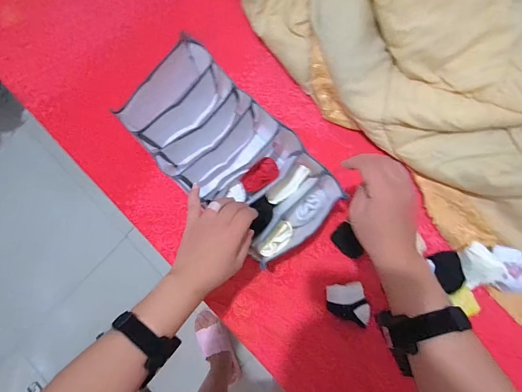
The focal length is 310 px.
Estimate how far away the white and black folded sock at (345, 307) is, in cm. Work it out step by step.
Edges: (358, 281), (358, 325)
Real size ≈ 7.8 cm
Apparent size = 325 - 281 = 44 px
Depth = focal length * real size / apparent size = 310 * 7.8 / 44 = 55.0 cm
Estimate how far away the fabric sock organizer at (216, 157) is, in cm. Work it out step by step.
Edges: (150, 72), (316, 232)
Real size ≈ 40.0 cm
Apparent size = sqrt((316 - 150)^2 + (232 - 72)^2) = 231 px
Depth = focal length * real size / apparent size = 310 * 40.0 / 231 = 53.7 cm
